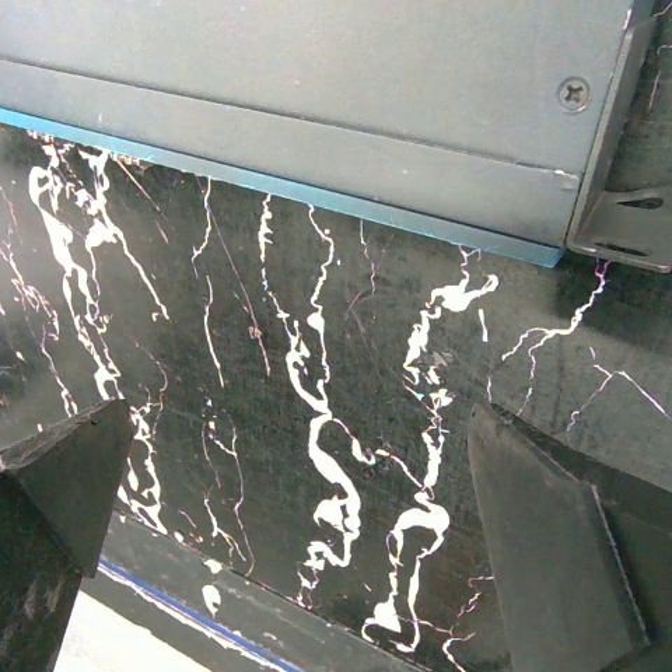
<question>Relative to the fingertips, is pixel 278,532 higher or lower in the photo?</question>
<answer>Lower</answer>
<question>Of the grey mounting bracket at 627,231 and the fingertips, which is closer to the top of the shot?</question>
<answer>The grey mounting bracket at 627,231</answer>
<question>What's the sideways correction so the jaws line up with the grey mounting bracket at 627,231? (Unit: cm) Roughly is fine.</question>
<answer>Right 7 centimeters</answer>
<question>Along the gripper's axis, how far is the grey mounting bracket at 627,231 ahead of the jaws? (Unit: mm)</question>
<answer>~21 millimeters</answer>
